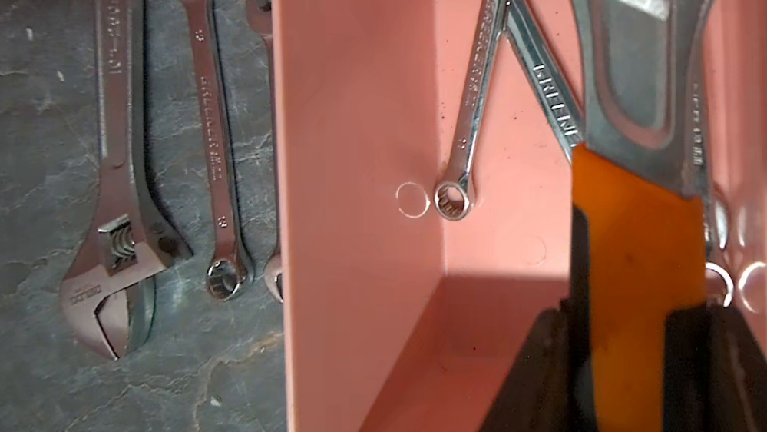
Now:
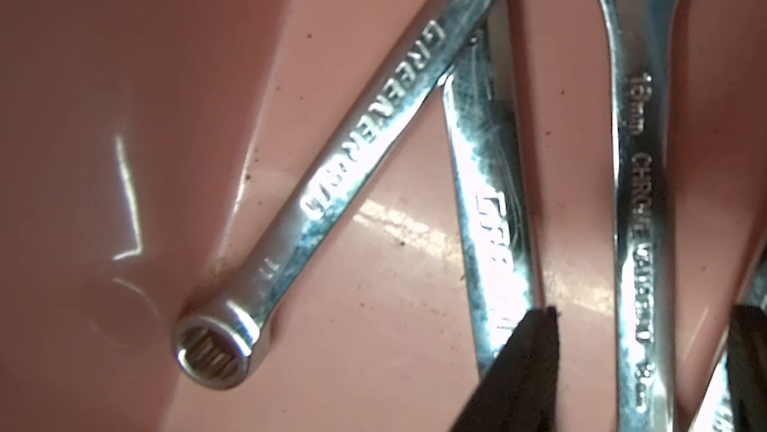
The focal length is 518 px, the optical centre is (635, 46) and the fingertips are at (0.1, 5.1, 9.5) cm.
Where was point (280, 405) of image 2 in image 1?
[490, 228]
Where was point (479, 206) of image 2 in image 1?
[538, 77]
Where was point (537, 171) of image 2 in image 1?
[557, 54]
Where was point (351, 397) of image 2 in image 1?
[520, 210]
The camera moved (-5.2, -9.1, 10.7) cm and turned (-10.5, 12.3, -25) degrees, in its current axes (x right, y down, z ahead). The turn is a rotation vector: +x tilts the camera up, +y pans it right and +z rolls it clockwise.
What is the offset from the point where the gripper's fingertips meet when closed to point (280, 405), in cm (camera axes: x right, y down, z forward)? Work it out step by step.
In image 1: (490, 228)
Lens distortion: small
Corrected for the turn = (490, 228) rotated by (10.5, -12.3, 25) degrees = (322, 35)
Parallax in y = 35 - 405 = -370 px
Pixels from centre = 35 - 46 = -11 px
Depth = (focal length · move down - pixels from centre · move ahead) / parallax = (518 · (-9.1) - (-11) · 10.7) / (-370) = (-4713.8 - (-117.7)) / (-370) = -4596.1 / (-370) = 12.4 cm
Right of the camera ≈ -8.5 cm
Down from the camera ≈ 8.0 cm
Offset = (right, down, depth) - fingertips = (-8.5, 8.0, 12.4) - (0.1, 5.1, 9.5) = (-8.6, 2.9, 2.9) cm
Would closing now pinch that exact spot? no
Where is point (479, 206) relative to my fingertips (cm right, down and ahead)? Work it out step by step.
In image 1: (538, 77)
Lens distortion: small
Corrected for the turn = (538, 77) rotated by (10.5, -12.3, 25) degrees = (434, -90)
Parallax in y = -90 - 206 = -296 px
Pixels from centre = -90 - 46 = -136 px
Depth = (focal length · move down - pixels from centre · move ahead) / parallax = (518 · (-9.1) - (-136) · 10.7) / (-296) = (-4713.8 - (-1455.2)) / (-296) = -3258.6 / (-296) = 11.0 cm
Right of the camera ≈ -3.3 cm
Down from the camera ≈ 3.2 cm
Offset = (right, down, depth) - fingertips = (-3.3, 3.2, 11.0) - (0.1, 5.1, 9.5) = (-3.4, -1.9, 1.5) cm
Would closing now pinch that exact spot? no
